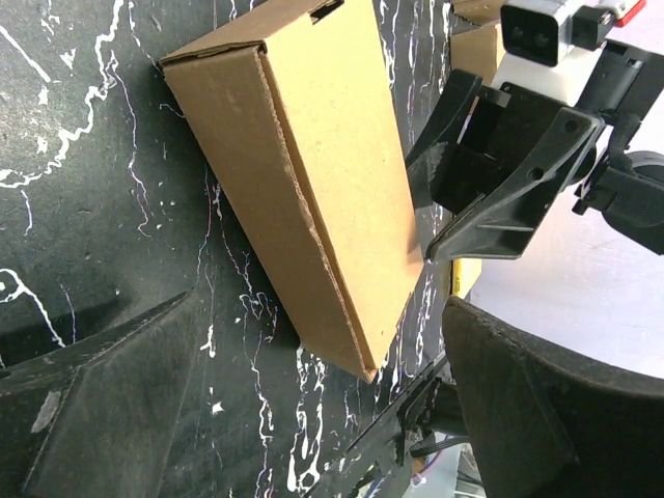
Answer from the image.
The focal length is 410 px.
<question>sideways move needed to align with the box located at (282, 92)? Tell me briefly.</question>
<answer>1.3 cm left or so.</answer>
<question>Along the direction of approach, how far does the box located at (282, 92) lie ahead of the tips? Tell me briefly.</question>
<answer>Roughly 4.6 cm ahead of the tips.</answer>
